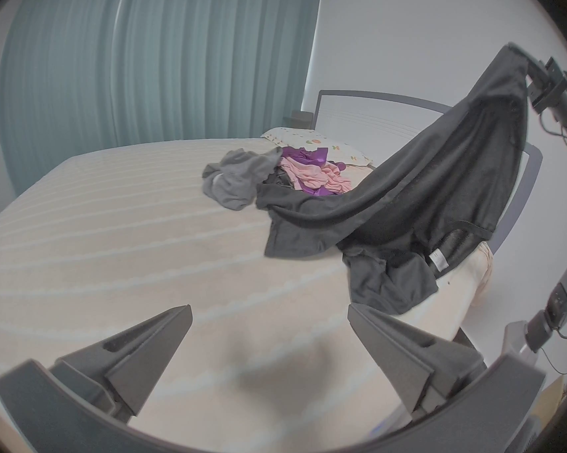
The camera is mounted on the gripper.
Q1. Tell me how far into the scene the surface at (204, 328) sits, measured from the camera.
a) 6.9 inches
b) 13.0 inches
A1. a) 6.9 inches

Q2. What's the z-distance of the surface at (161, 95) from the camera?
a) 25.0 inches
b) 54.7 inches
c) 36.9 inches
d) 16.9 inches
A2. c) 36.9 inches

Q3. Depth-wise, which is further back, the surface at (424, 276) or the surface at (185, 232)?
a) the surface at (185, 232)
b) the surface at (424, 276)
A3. a) the surface at (185, 232)

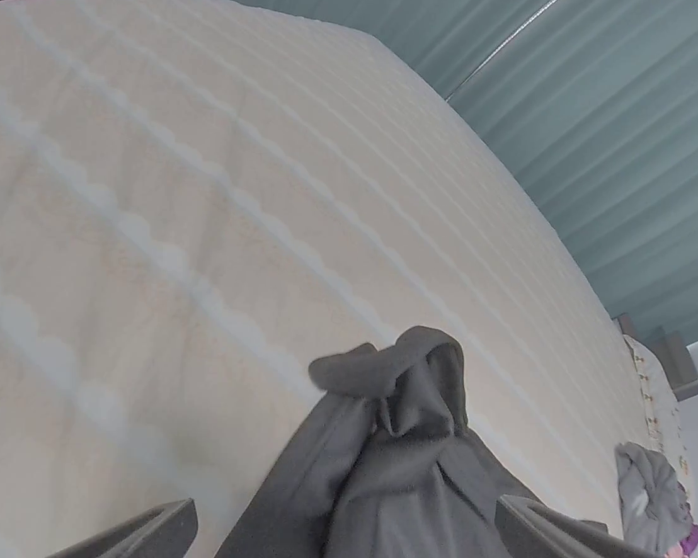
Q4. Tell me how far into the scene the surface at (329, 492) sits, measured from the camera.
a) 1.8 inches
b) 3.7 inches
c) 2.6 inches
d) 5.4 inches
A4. d) 5.4 inches

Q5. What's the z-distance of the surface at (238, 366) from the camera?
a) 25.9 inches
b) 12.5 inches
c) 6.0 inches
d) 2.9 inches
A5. c) 6.0 inches

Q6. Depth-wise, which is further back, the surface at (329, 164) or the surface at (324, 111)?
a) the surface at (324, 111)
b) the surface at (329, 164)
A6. a) the surface at (324, 111)

